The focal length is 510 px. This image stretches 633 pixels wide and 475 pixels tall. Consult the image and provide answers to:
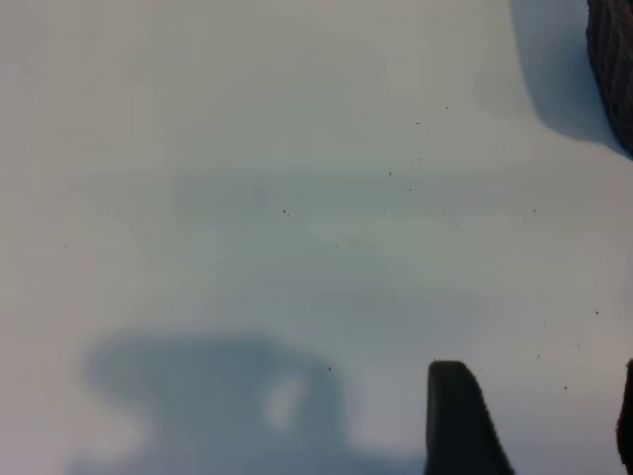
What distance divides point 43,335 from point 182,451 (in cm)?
11.9

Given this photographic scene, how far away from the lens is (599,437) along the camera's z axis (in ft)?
0.972

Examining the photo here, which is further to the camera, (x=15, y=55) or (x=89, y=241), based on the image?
(x=15, y=55)

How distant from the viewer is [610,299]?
1.097ft

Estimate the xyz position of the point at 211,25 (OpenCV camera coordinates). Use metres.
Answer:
(-0.100, -0.179, 0.462)

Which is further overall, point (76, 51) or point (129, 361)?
point (76, 51)

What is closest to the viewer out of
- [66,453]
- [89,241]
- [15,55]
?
[66,453]

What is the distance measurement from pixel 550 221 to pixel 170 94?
31.1 centimetres

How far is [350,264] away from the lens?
349 millimetres

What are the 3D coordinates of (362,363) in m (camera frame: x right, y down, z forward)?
(0.025, 0.086, 0.318)

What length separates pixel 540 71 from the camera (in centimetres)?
43.1

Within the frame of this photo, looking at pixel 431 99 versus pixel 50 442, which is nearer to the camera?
pixel 50 442

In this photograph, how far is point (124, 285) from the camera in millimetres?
344

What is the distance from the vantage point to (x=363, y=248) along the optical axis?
354mm

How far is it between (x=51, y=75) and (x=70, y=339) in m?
0.235

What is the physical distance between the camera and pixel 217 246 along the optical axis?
1.172ft

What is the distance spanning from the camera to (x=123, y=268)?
1.150 feet

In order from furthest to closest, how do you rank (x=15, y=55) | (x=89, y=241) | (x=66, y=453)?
(x=15, y=55), (x=89, y=241), (x=66, y=453)

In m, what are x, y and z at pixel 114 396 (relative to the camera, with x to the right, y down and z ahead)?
(-0.126, 0.104, 0.310)

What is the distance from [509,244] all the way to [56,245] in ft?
1.034

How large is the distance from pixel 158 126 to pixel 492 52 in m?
0.287

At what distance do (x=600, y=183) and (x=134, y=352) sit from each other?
34.5 cm

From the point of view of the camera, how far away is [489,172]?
38.3cm
